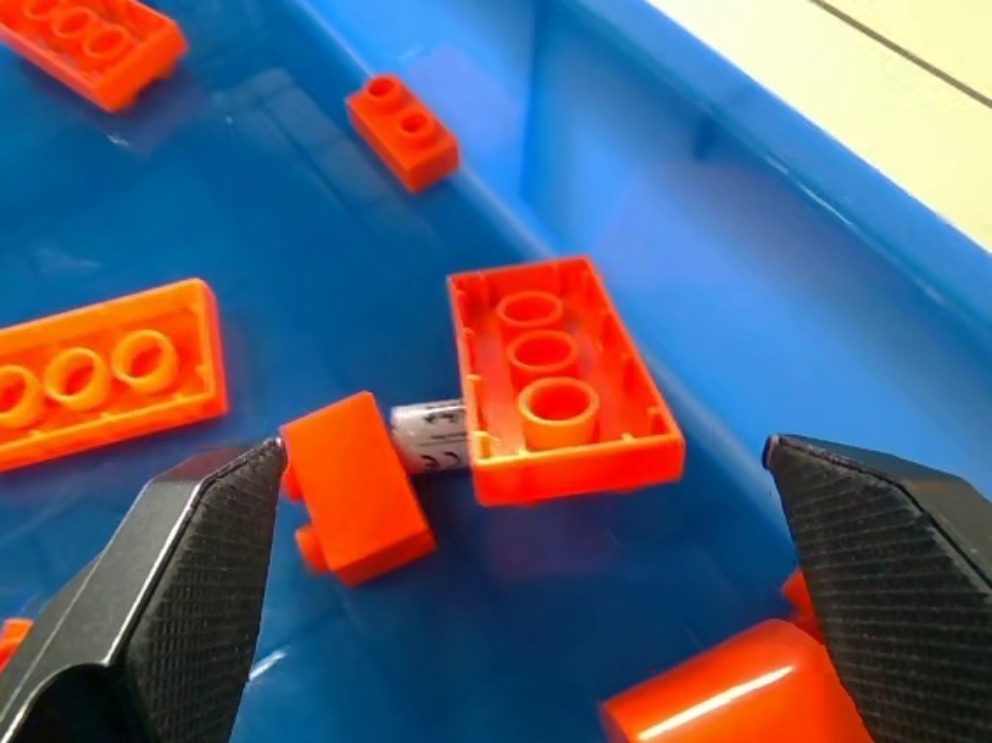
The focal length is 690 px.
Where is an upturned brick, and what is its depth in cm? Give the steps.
Location: (558, 384)
Edge pixels: (462, 392), (648, 368)
Size in pixels = √((648 − 462)² + (392 − 368)²) = 188 px
True size ≈ 3.3 cm
Depth = focal length × true size / size in pixels = 690 × 3.3 / 188 = 12.1 cm
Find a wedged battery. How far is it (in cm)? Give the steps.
Location: (428, 437)
Edge pixels: (425, 404), (432, 470)
Size in pixels = √((432 − 425)² + (470 − 404)²) = 66 px
True size ≈ 1.3 cm
Depth = focal length × true size / size in pixels = 690 × 1.3 / 66 = 13.6 cm
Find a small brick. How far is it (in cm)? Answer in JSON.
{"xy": [356, 489], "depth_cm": 13.0}
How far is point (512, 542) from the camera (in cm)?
13.8
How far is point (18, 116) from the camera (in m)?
0.211
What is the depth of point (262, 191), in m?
0.188
